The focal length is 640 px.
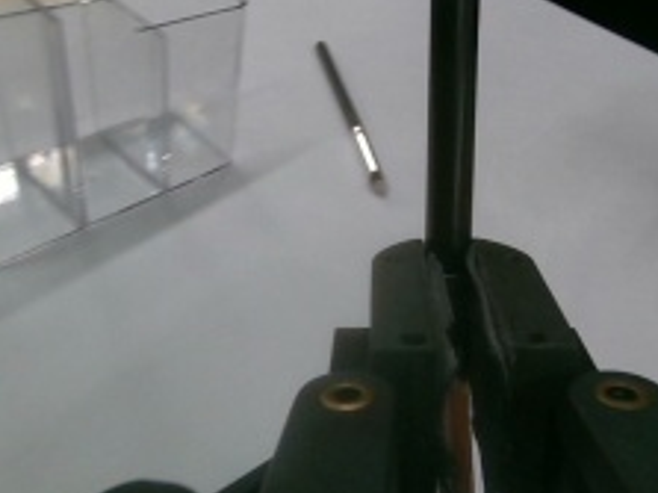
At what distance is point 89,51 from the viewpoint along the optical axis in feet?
0.766

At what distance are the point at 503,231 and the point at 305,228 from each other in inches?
4.16

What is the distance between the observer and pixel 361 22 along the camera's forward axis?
0.479 meters

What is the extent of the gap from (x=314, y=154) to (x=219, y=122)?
0.064m

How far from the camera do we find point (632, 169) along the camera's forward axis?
396 millimetres

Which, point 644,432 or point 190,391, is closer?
point 644,432

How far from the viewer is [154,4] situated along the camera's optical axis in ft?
0.990

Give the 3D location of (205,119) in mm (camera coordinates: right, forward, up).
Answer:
(-55, 298, 58)

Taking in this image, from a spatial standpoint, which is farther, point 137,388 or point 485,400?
point 137,388

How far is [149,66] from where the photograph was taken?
25.7 cm

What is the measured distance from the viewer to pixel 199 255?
11.25 inches

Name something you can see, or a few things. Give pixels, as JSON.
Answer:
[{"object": "clear plastic organiser", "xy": [42, 98]}, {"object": "long black makeup brush", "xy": [449, 78]}]

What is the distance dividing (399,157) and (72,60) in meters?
0.186

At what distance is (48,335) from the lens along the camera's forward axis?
0.245m

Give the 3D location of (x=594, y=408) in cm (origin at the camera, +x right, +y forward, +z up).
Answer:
(2.8, 6.6, -1.7)

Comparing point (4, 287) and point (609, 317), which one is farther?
point (609, 317)

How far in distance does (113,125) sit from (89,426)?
0.115 m

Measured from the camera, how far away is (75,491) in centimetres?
20.6
